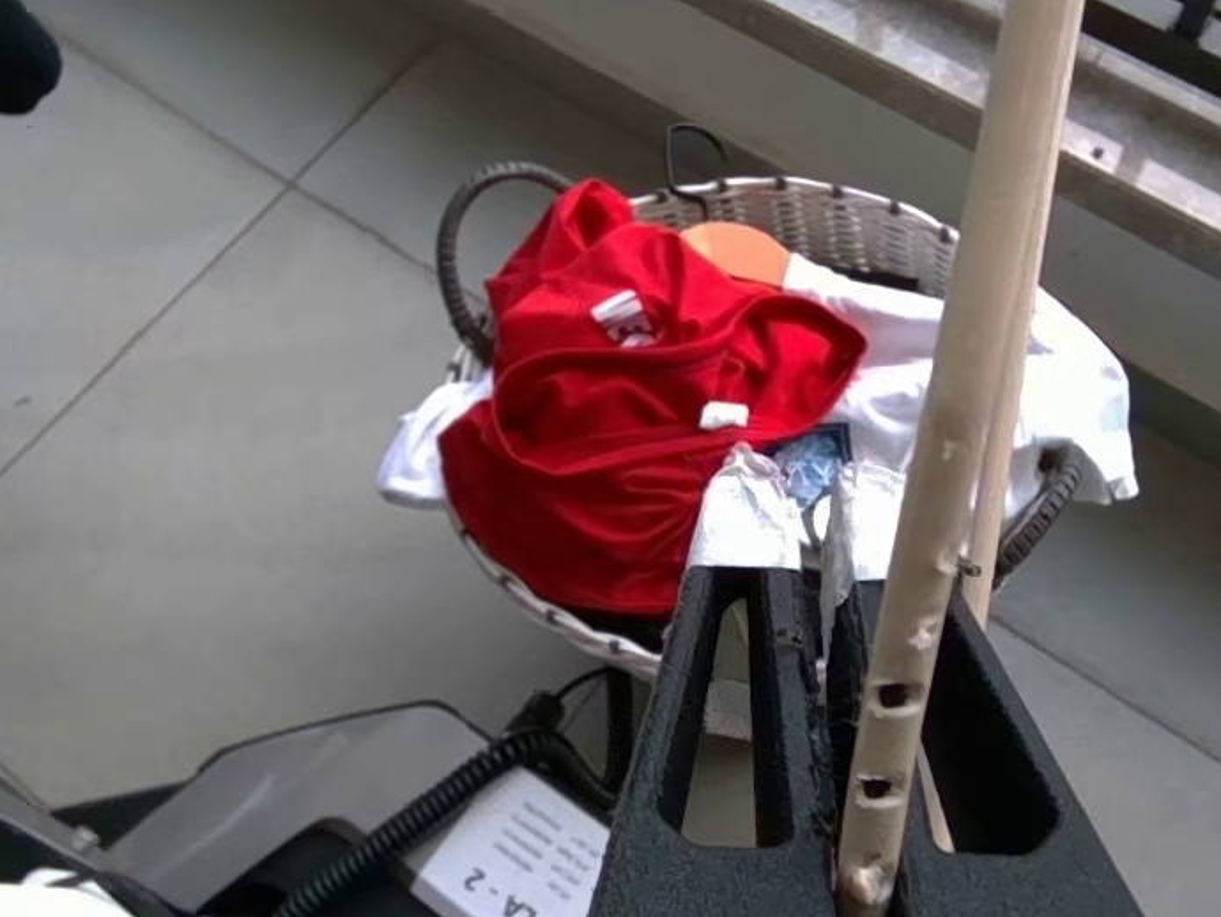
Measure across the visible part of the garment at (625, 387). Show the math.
Physical size: about 20.8 cm
Opposite edges: (492, 555), (720, 270)
Apparent size = sqrt((720 - 492)^2 + (555 - 270)^2) = 365 px
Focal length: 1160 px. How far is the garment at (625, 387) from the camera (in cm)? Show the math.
Depth = focal length * physical size / apparent size = 1160 * 20.8 / 365 = 66.1 cm
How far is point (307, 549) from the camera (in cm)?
105.5
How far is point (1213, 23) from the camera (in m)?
0.801
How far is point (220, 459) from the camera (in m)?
1.095
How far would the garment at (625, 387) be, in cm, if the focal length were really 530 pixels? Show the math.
Depth = focal length * physical size / apparent size = 530 * 20.8 / 365 = 30.2 cm
